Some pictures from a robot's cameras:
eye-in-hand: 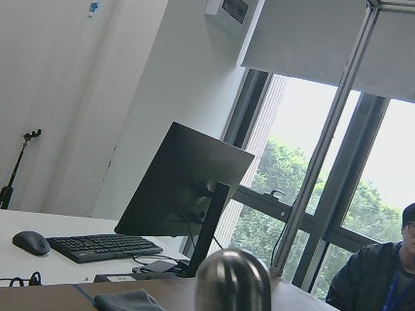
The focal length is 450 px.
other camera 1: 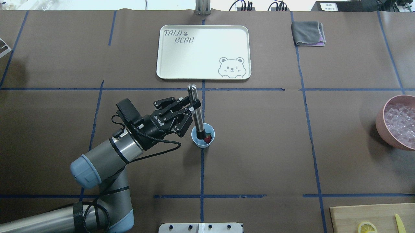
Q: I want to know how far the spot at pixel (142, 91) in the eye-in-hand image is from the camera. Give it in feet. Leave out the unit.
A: 8.2
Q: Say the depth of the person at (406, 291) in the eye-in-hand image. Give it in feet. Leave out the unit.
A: 6.0
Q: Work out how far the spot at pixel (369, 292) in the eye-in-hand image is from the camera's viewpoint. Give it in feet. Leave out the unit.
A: 6.3
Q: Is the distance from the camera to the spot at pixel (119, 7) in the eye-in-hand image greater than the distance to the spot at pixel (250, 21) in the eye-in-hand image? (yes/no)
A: no
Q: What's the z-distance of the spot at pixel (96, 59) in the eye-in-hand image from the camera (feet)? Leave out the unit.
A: 8.7
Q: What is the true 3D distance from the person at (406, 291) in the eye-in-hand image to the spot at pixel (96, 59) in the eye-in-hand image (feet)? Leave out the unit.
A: 6.6
